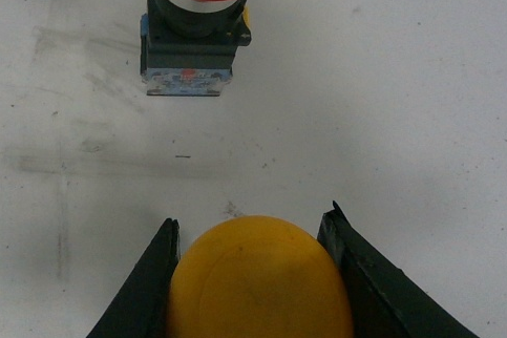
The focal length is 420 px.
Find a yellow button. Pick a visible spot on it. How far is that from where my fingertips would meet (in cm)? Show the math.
Where the fingertips would meet: pixel (232, 224), depth ≈ 10.0 cm
Yellow button: pixel (258, 305), depth ≈ 7.6 cm
Forward = object depth - fingertip depth = 7.6 - 10.0 = -2.4 cm
Right of the fingertips ≈ 0.3 cm
Down from the fingertips ≈ 1.0 cm
Total distance = sqrt(forward^2 + right^2 + down^2) = sqrt((-2.4)^2 + 0.3^2 + 1.0^2) = 2.6 cm
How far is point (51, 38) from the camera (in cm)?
18.4
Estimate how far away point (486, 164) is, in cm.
19.0
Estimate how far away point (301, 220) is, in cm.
16.9
